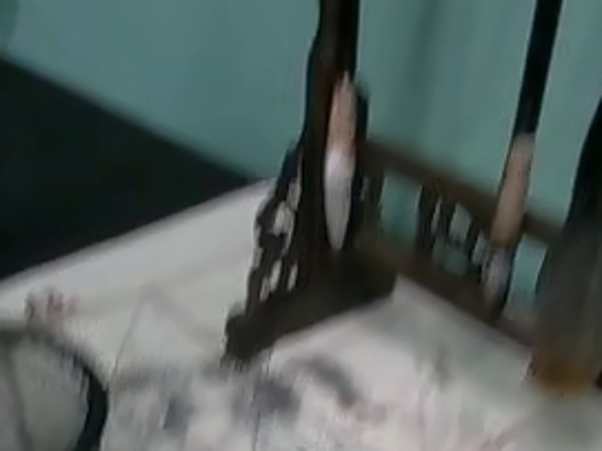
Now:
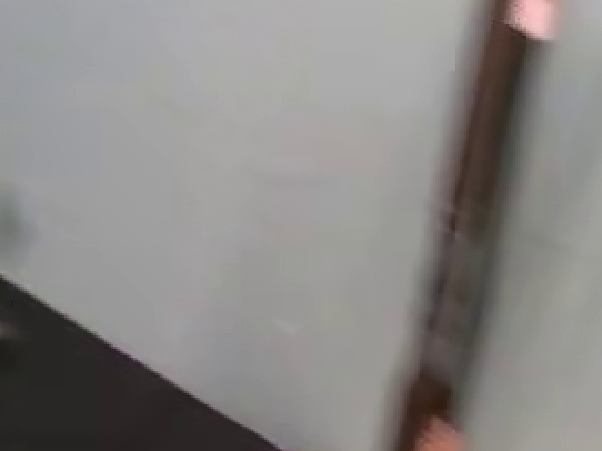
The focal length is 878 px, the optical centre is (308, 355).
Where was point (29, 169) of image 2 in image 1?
out of view
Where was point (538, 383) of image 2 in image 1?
[469, 69]
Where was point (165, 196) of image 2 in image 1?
out of view
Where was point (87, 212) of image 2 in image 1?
out of view
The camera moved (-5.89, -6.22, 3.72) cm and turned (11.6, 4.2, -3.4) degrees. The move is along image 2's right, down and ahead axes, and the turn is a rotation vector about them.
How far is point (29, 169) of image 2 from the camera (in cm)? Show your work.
Same point in image 1: out of view, so can't triangulate
Depth ≈ 72.0 cm
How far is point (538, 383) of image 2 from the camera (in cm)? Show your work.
Same point in image 1: (469, 69)
Lens distortion: small
With the camera's turn undone = (469, 69) rotated by (-11.6, -4.2, 3.4) degrees = (408, 265)
Shift in x = 408 - 538 = -130 px
Pixels from centre = 408 - 308 = 100 px
Depth = (focal length * move right - pixels from centre * move ahead) / shift = (878 * (-5.89) - 100 * 3.72) / (-130) = (-5171.42 - 372) / (-130) = -5543.42 / (-130) = 42.6 cm
